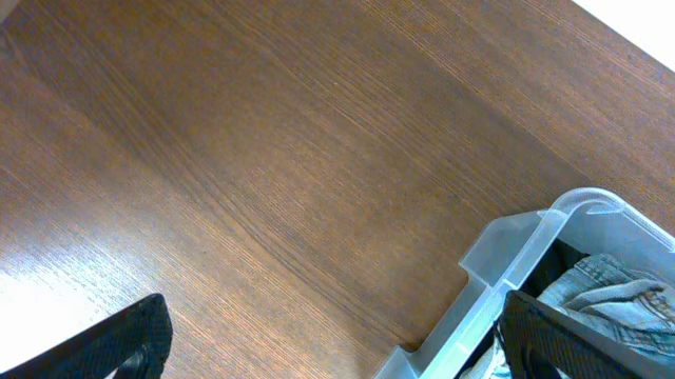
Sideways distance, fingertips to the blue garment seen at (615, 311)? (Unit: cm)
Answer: 25.8 right
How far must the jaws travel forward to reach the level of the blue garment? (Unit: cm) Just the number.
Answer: 16.4
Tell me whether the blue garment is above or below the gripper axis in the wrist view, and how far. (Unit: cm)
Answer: 16.8 down
